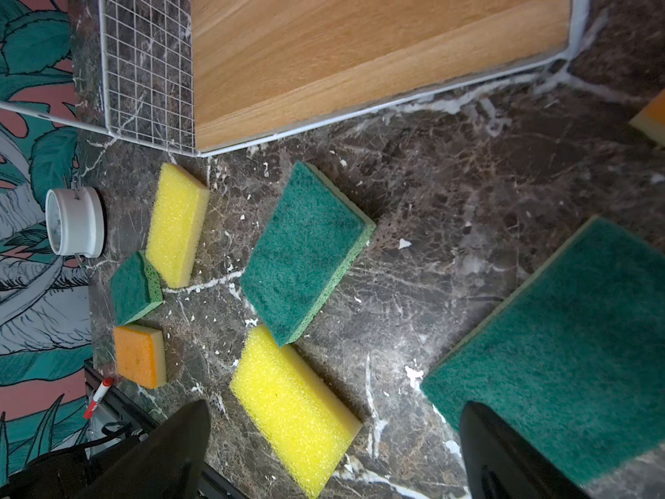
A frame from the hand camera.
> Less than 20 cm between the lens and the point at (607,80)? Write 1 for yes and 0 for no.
1
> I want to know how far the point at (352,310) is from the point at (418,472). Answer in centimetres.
10.8 cm
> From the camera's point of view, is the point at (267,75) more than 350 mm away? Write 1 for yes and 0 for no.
0
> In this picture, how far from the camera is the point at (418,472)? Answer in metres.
0.182 m
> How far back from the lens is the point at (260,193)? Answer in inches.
10.1 in
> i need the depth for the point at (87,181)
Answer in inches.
20.2 in
